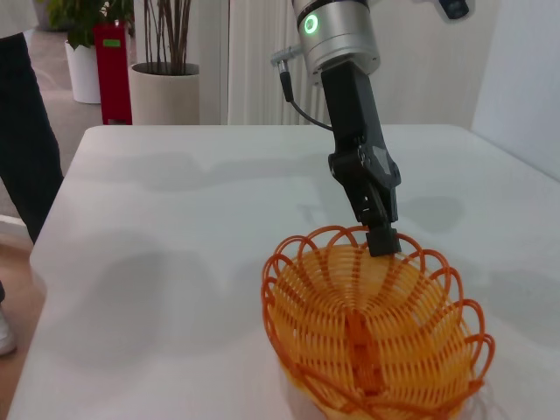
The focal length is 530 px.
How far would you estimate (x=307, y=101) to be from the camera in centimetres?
176.7

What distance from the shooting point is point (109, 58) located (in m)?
2.754

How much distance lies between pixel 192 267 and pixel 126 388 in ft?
0.467

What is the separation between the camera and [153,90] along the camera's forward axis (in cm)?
249.5

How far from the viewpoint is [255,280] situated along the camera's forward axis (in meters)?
0.437

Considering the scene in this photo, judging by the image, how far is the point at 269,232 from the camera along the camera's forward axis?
51.7 cm

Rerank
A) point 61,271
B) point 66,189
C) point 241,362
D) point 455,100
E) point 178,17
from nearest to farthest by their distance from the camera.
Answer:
1. point 241,362
2. point 61,271
3. point 66,189
4. point 455,100
5. point 178,17

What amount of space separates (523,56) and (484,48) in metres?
0.125

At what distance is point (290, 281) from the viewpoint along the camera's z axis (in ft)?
1.236

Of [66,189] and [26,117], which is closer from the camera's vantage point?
[66,189]

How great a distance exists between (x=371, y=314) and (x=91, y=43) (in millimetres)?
2955

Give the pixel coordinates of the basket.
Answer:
(385, 350)

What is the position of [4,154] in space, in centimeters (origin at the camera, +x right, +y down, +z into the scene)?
(-63.1, -12.8, 120.1)

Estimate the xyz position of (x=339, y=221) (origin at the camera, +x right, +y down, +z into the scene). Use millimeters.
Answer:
(56, 11, 545)

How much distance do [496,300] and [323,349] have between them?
0.170 meters

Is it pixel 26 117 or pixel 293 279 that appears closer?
pixel 293 279

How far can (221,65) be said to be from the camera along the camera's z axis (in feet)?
7.644

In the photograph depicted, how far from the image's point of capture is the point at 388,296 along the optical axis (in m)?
0.379
